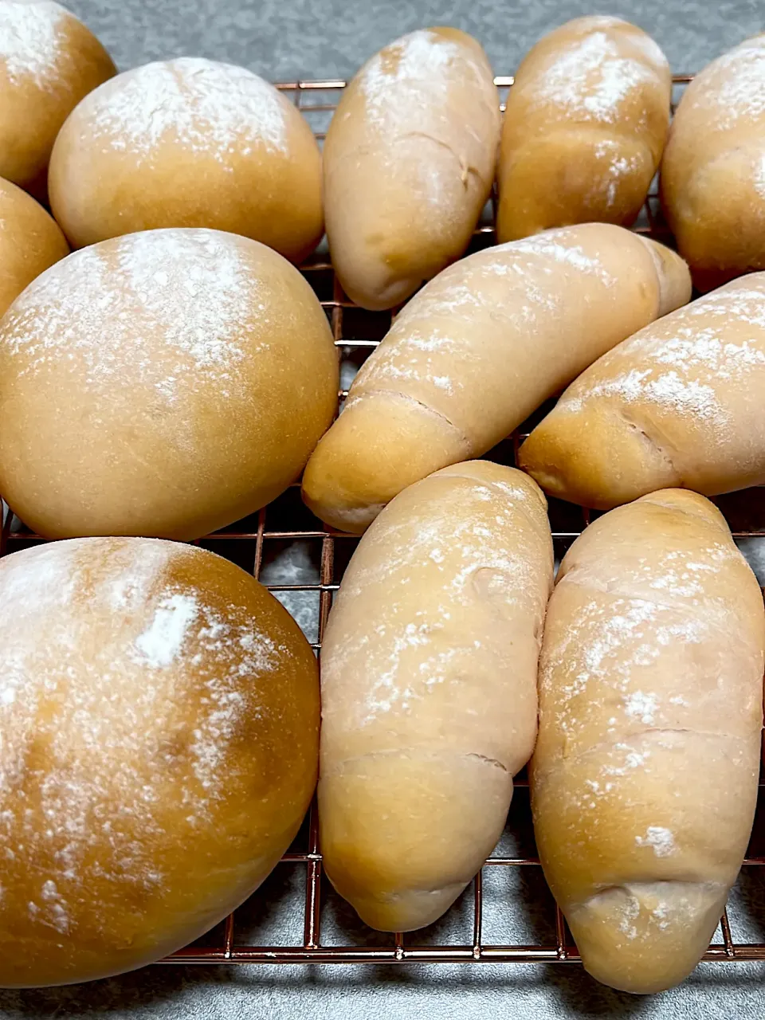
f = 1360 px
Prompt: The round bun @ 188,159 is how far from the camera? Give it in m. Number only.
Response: 0.429

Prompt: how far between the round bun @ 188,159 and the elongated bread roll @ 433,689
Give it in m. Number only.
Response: 0.190

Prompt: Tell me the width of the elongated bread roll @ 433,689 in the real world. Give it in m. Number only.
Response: 0.057

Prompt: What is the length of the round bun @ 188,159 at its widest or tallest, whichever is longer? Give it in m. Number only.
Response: 0.086

